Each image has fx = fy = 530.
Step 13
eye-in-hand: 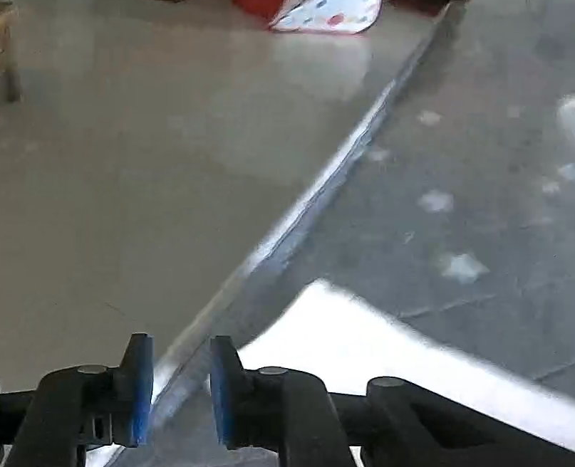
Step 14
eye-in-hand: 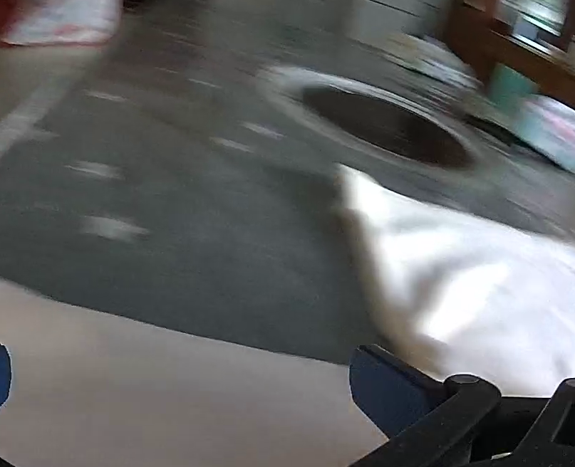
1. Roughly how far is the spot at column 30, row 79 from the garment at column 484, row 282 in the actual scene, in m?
2.40
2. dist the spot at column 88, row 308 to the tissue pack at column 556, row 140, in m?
0.72
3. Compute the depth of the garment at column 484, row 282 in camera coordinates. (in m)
0.33
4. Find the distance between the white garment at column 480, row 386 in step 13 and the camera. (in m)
0.21
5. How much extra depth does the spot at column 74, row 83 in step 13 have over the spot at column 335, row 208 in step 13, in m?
1.66
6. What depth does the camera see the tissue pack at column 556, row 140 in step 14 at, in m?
0.71
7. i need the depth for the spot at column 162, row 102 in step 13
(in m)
1.91
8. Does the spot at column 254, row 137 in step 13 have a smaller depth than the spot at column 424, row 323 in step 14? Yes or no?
no
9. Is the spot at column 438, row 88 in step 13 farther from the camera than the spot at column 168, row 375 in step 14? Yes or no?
yes
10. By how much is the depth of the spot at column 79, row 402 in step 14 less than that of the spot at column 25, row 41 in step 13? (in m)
2.12
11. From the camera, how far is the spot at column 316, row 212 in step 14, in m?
0.35
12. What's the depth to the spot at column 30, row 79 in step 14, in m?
2.20
